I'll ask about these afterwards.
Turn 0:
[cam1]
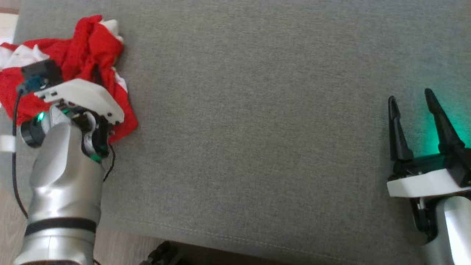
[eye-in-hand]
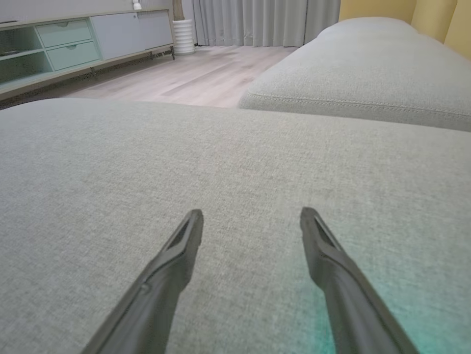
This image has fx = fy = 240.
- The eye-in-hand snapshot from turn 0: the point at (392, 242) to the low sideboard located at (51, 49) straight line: 2.41 m
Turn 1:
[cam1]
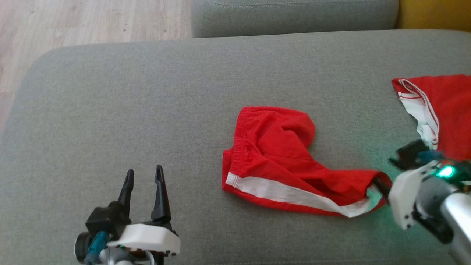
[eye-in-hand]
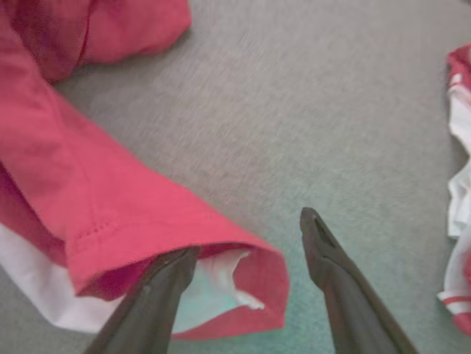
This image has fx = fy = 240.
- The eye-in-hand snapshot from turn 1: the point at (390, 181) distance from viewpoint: 0.15 m
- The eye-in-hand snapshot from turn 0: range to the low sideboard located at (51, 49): 1.82 m
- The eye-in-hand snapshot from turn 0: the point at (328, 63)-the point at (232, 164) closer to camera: the point at (232, 164)
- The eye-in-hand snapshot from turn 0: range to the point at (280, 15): 3.30 m
